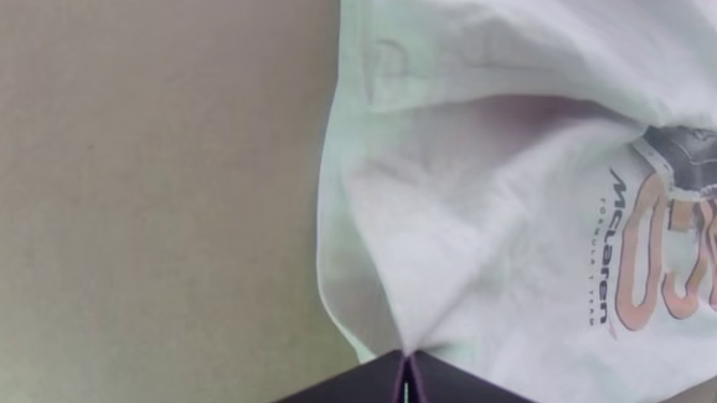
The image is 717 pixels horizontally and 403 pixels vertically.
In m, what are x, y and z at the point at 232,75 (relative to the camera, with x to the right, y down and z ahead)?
(-0.047, -0.047, 0.149)

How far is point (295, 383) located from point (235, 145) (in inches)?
3.72

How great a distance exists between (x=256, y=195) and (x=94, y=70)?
8.0 centimetres

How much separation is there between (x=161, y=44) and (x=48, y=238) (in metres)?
0.081

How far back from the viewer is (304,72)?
15.8cm

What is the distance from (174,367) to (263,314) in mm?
41

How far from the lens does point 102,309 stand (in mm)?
134

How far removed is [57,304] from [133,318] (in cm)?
3.2

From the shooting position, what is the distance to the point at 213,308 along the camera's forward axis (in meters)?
0.148

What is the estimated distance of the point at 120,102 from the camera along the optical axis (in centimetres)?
13.6

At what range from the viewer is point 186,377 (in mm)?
144

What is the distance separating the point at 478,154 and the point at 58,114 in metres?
0.167

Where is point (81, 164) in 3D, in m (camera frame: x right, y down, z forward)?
(-0.101, -0.016, 0.131)

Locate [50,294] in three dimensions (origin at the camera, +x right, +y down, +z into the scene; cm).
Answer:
(-11.6, 3.0, 12.6)

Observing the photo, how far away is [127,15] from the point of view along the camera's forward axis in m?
0.134

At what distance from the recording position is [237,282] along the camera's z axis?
0.495ft

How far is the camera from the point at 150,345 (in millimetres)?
140

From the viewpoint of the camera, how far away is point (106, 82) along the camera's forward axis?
133 millimetres
